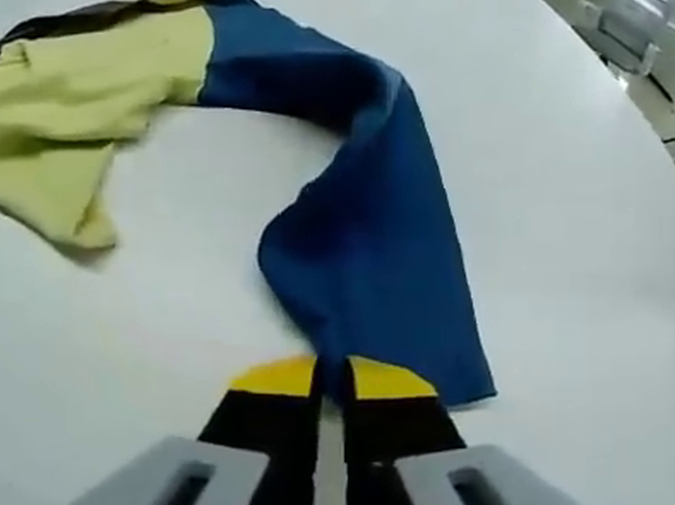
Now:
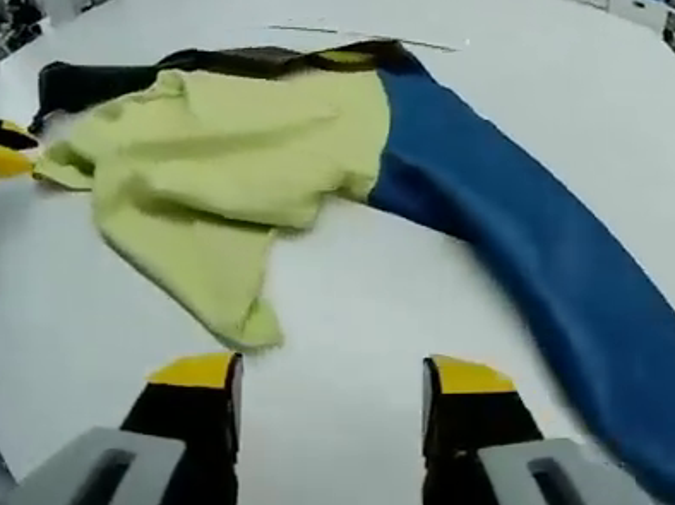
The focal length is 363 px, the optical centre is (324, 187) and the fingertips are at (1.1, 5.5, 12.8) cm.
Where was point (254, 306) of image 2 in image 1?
[89, 214]
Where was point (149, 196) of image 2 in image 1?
[0, 139]
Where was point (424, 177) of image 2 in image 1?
[248, 76]
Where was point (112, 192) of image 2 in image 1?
out of view
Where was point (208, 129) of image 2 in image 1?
[48, 77]
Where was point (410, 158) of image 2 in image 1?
[233, 64]
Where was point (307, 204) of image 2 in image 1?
[139, 116]
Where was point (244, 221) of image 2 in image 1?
[84, 141]
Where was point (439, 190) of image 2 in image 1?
[263, 83]
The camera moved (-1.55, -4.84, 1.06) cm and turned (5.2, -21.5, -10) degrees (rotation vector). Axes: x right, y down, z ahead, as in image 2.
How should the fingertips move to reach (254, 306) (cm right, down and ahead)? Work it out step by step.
Same point in image 1: (89, 214)
Lens distortion: too large to triangulate
Depth by eye ≈ 17.5 cm
Right of the camera ≈ -3.6 cm
Down from the camera ≈ 6.1 cm
From the fingertips = (right, down, depth) − fingertips = (-3.6, 6.1, 17.5) − (1.1, 5.5, 12.8) = (-4.7, 0.6, 4.7) cm
Would the fingertips close on that exact spot? no
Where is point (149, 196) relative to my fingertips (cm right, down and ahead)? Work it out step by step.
Same point in image 1: (0, 139)
Lens distortion: too large to triangulate
Depth by eye ≈ 23.7 cm
Right of the camera ≈ -12.4 cm
Down from the camera ≈ 0.6 cm
From the fingertips = (right, down, depth) − fingertips = (-12.4, 0.6, 23.7) − (1.1, 5.5, 12.8) = (-13.5, -4.9, 10.9) cm
Would the fingertips close on that exact spot? no
